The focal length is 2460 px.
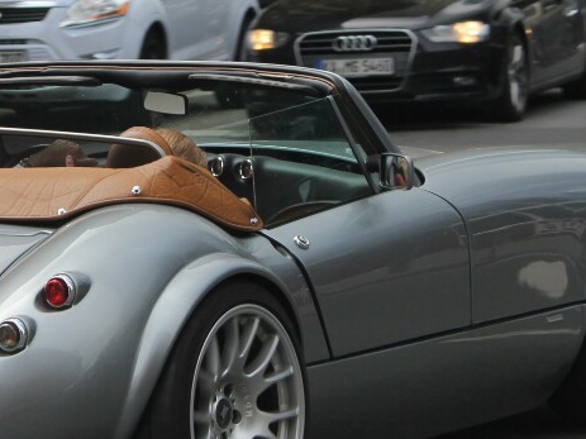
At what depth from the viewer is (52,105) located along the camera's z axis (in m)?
6.93

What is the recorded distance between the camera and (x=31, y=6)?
60.2 feet

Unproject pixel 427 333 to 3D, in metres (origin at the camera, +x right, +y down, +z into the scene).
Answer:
(0.35, 0.30, 6.49)

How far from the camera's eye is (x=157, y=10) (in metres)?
19.1

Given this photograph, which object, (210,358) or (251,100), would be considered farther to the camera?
(251,100)

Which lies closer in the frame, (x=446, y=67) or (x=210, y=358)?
(x=210, y=358)

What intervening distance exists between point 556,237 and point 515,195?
7.4 inches

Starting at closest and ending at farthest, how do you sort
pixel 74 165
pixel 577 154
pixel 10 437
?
1. pixel 10 437
2. pixel 74 165
3. pixel 577 154

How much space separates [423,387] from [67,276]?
56.6 inches

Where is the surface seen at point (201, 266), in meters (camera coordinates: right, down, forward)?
(-0.21, 0.11, 5.64)

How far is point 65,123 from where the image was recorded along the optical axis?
6927mm

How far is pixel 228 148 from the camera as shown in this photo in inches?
264

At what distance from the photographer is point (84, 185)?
5702 millimetres

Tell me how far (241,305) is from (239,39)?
15887 mm

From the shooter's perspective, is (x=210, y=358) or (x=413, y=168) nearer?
(x=210, y=358)

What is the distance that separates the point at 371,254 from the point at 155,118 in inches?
33.8

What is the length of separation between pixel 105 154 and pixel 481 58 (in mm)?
11729

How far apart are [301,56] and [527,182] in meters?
11.0

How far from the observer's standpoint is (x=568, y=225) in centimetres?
708

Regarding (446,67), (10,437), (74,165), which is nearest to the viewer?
(10,437)

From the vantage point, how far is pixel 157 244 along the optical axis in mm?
5594

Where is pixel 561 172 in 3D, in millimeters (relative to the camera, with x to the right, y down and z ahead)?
(773, -136, 7208)

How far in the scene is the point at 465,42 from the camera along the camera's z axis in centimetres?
1818
